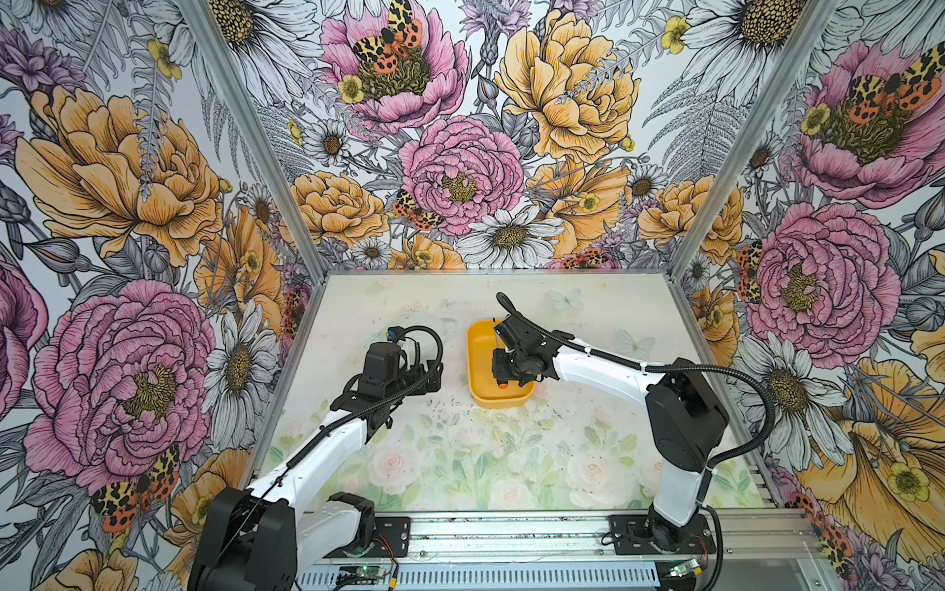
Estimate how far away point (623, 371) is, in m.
0.551
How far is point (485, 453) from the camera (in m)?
0.866
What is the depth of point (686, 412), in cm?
48.8
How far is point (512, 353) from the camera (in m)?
0.799
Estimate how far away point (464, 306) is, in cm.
114.4
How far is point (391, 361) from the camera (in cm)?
67.4
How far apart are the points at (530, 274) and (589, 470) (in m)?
0.643
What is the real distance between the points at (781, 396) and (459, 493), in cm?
75.6
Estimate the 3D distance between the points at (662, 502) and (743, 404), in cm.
49.9
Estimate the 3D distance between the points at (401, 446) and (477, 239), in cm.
64.1
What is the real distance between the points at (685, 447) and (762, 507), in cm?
51.6
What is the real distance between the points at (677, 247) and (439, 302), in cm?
79.0
